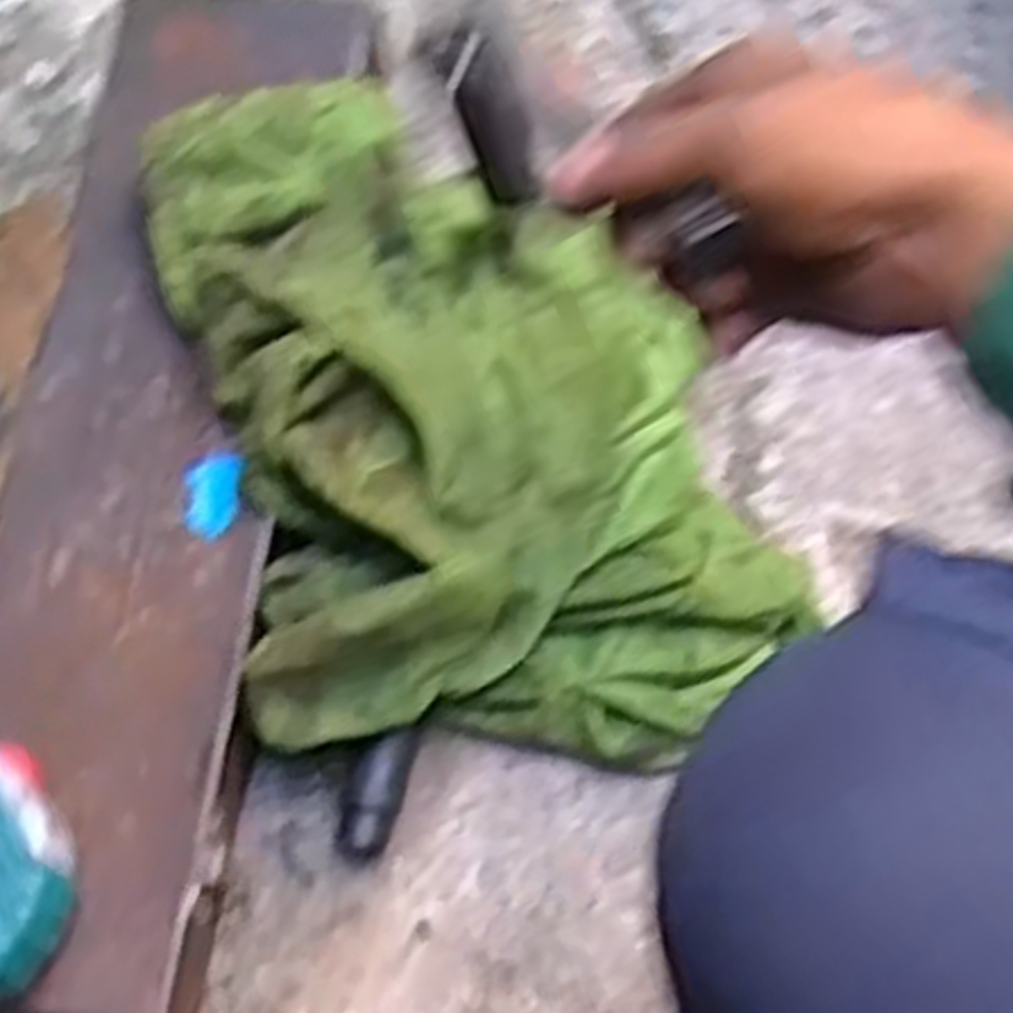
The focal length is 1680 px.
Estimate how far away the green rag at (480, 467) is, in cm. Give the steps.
Edge pixels: (359, 80), (359, 741)
Actual size ≈ 25.4 cm
Apparent size = 741 - 80 = 661 px
Depth = focal length × actual size / apparent size = 1680 × 25.4 / 661 = 64.6 cm
